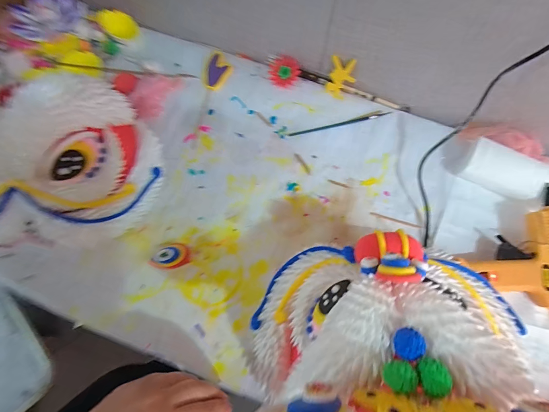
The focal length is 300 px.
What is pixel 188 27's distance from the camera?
0.503m

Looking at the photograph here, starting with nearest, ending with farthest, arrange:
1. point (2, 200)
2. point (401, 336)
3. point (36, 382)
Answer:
point (401, 336) < point (2, 200) < point (36, 382)

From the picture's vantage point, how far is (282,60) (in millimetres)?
463

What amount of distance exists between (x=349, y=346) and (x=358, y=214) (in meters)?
0.220

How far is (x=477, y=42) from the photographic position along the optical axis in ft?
1.128

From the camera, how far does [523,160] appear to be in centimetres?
37.4

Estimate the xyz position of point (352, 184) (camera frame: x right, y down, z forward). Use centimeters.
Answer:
(10.5, -2.9, 40.3)

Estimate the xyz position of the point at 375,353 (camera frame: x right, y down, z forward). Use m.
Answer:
(0.064, 0.093, 0.187)

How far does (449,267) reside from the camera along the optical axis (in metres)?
0.282

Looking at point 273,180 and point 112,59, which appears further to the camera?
point 112,59

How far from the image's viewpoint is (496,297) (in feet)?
0.911

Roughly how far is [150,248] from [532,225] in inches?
18.10

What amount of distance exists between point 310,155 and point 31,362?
0.593 m

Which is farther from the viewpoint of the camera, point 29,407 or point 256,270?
point 29,407

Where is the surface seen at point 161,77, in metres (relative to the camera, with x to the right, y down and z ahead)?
(-0.177, -0.200, 0.463)

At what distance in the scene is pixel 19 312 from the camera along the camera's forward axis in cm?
52.1

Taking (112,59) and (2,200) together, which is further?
(112,59)

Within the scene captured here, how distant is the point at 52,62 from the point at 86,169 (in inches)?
10.38

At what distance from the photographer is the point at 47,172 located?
0.901ft

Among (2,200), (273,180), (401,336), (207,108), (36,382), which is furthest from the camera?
(36,382)

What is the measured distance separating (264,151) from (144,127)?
0.158 metres

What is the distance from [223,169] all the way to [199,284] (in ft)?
0.513

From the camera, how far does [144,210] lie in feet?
1.150
